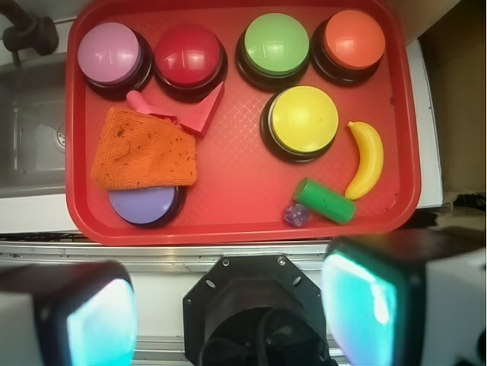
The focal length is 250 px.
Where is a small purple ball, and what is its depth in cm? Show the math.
Location: (295, 214)
Edges: (284, 215), (309, 215)
Apparent size = 309 − 284 = 25 px
Real size ≈ 2.8 cm
Depth = focal length × real size ÷ apparent size = 250 × 2.8 ÷ 25 = 28.0 cm
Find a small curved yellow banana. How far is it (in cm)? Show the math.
Location: (366, 158)
Edges: (363, 196), (367, 123)
Apparent size = √((367 − 363)² + (196 − 123)²) = 73 px
Real size ≈ 8.2 cm
Depth = focal length × real size ÷ apparent size = 250 × 8.2 ÷ 73 = 28.1 cm
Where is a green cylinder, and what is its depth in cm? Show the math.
Location: (325, 200)
Edges: (298, 187), (352, 217)
Apparent size = √((352 − 298)² + (217 − 187)²) = 62 px
Real size ≈ 6.6 cm
Depth = focal length × real size ÷ apparent size = 250 × 6.6 ÷ 62 = 26.6 cm
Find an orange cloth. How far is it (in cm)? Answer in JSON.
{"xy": [144, 149], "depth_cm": 23.9}
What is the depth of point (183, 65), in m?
0.265
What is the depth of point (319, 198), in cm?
26.8
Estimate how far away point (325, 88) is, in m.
0.299
